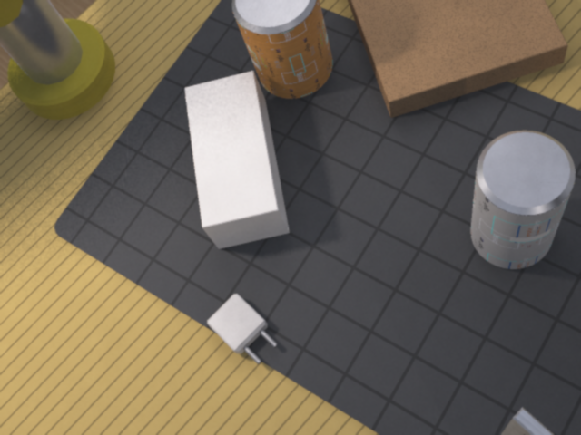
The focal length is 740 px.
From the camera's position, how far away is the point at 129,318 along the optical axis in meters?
0.661

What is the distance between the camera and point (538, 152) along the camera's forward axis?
0.518 metres

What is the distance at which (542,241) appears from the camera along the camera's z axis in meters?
0.561

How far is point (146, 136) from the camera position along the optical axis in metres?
0.731

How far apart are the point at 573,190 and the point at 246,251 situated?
286 mm

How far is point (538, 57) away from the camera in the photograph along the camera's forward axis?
2.162 ft

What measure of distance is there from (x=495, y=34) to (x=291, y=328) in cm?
32.0

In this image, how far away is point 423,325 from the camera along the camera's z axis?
608 millimetres

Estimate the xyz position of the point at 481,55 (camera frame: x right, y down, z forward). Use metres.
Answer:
(0.171, -0.145, 0.664)

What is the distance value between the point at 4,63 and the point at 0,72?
0.023m

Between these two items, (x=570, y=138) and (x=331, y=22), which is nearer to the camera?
(x=570, y=138)

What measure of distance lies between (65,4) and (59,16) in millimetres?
1196

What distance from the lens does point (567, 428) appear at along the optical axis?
558mm

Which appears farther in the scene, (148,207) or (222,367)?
(148,207)

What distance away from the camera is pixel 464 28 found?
67.9 cm

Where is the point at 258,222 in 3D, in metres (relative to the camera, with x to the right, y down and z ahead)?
(-0.027, 0.004, 0.631)

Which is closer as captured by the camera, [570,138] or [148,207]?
[570,138]
